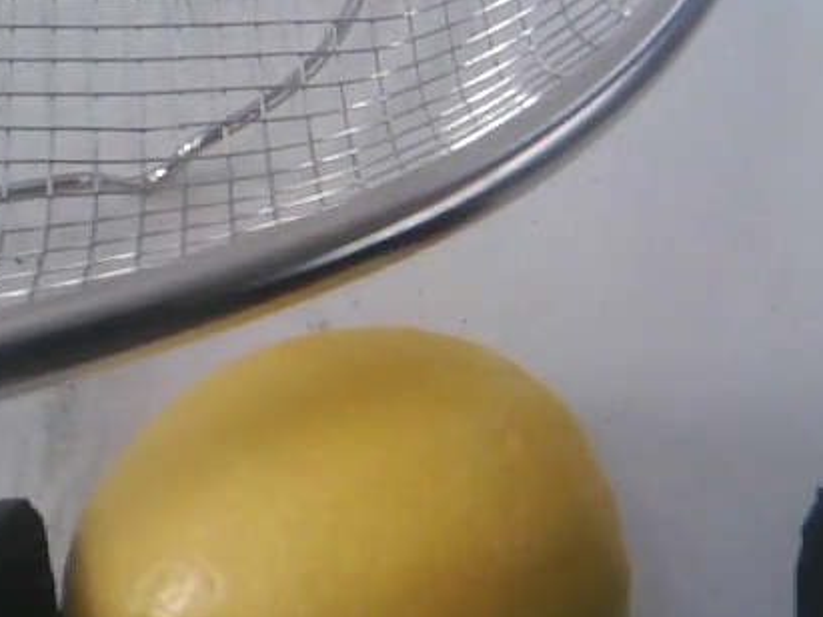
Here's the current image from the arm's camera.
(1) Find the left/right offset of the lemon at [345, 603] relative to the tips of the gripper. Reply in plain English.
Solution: The horizontal offset in the image from the tool tip to the lemon at [345, 603] is 0.008 m left.
